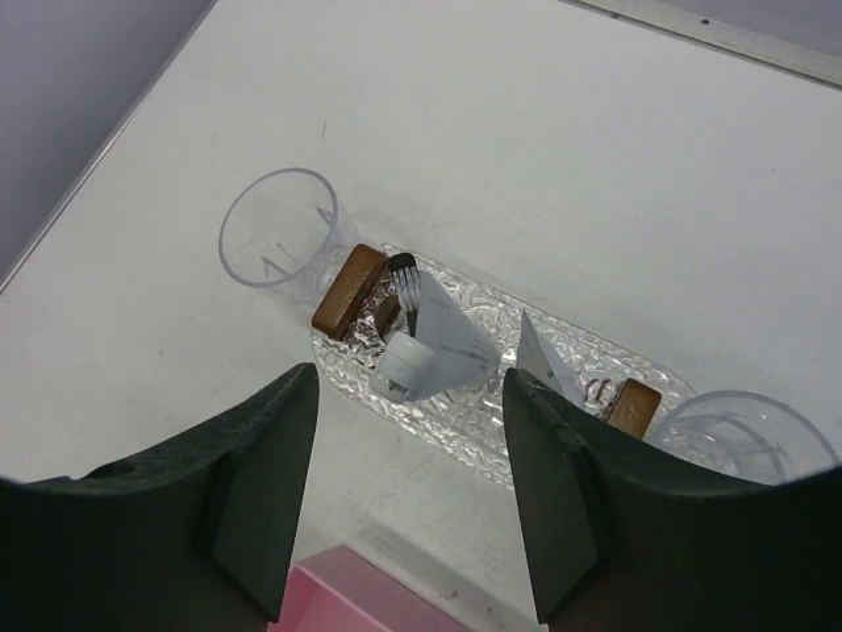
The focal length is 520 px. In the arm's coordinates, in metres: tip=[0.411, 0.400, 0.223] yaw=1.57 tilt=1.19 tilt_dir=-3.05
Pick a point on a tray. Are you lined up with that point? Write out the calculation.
Tray: pixel (480, 412)
Spot straight below the gripper: (420, 389)
Offset right in the picture: about 0.000 m
Offset up in the picture: about 0.016 m (as if seen from straight overhead; perspective puts the point's pixel below the landing spot)
Picture right, in the arm's axes = (cos(yaw), sin(yaw)) = (cos(1.57), sin(1.57)) = (0.001, 1.000)
Picture up, in the arm's axes = (-sin(yaw), cos(yaw)) = (-1.000, 0.001)
Move = offset right * picture right + offset up * picture up = 0.000 * (0.001, 1.000) + 0.016 * (-1.000, 0.001) = (-0.016, 0.000) m
Target = tip + move = (0.411, 0.400) + (-0.016, 0.000) = (0.395, 0.400) m
Distance to move = sqrt((-0.016)^2 + 0.000^2) = 0.016 m
Lined up (within 0.02 m)? 0.016 < 0.02, so yes
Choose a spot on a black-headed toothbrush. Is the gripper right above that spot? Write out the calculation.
Black-headed toothbrush: pixel (404, 275)
Spot straight below the gripper: (420, 389)
Offset right in the picture: about -0.007 m
Offset up in the picture: about 0.041 m
Picture right, in the arm's axes = (cos(yaw), sin(yaw)) = (cos(1.57), sin(1.57)) = (0.001, 1.000)
Picture up, in the arm's axes = (-sin(yaw), cos(yaw)) = (-1.000, 0.001)
Move = offset right * picture right + offset up * picture up = -0.007 * (0.001, 1.000) + 0.041 * (-1.000, 0.001) = (-0.041, -0.007) m
Target = tip + move = (0.411, 0.400) + (-0.041, -0.007) = (0.370, 0.393) m
Distance to move = sqrt((-0.041)^2 + (-0.007)^2) = 0.042 m
Lined up (within 0.02 m)? 0.042 >= 0.02, so no
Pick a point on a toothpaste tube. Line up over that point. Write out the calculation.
Toothpaste tube: pixel (447, 345)
Spot straight below the gripper: (420, 389)
Offset right in the picture: about 0.002 m
Offset up in the picture: about 0.025 m
Picture right, in the arm's axes = (cos(yaw), sin(yaw)) = (cos(1.57), sin(1.57)) = (0.001, 1.000)
Picture up, in the arm's axes = (-sin(yaw), cos(yaw)) = (-1.000, 0.001)
Move = offset right * picture right + offset up * picture up = 0.002 * (0.001, 1.000) + 0.025 * (-1.000, 0.001) = (-0.025, 0.002) m
Target = tip + move = (0.411, 0.400) + (-0.025, 0.002) = (0.386, 0.402) m
Distance to move = sqrt((-0.025)^2 + 0.002^2) = 0.025 m
Lined up to begin with (within 0.02 m)? 0.025 >= 0.02, so no
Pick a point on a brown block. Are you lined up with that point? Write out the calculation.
Brown block: pixel (345, 294)
Spot straight below the gripper: (420, 389)
Offset right in the picture: about -0.070 m
Offset up in the picture: about 0.077 m
Picture right, in the arm's axes = (cos(yaw), sin(yaw)) = (cos(1.57), sin(1.57)) = (0.001, 1.000)
Picture up, in the arm's axes = (-sin(yaw), cos(yaw)) = (-1.000, 0.001)
Move = offset right * picture right + offset up * picture up = -0.070 * (0.001, 1.000) + 0.077 * (-1.000, 0.001) = (-0.077, -0.070) m
Target = tip + move = (0.411, 0.400) + (-0.077, -0.070) = (0.334, 0.330) m
Distance to move = sqrt((-0.077)^2 + (-0.070)^2) = 0.104 m
Lined up (within 0.02 m)? 0.104 >= 0.02, so no
